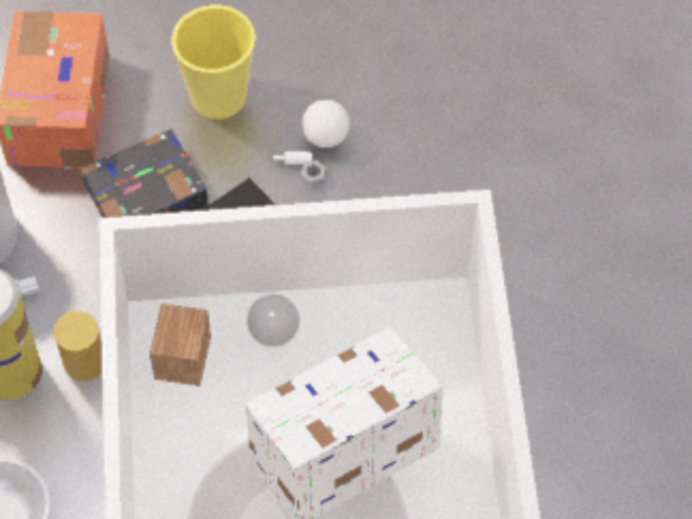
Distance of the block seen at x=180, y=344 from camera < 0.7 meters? nope
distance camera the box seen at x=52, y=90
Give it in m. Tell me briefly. Roughly 1.44 meters.
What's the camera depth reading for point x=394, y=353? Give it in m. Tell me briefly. Somewhere near 1.27 meters.
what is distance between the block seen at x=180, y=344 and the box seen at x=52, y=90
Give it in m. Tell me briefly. Estimated: 0.26 meters.
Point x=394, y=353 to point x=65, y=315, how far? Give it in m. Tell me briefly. I'd say 0.27 meters.
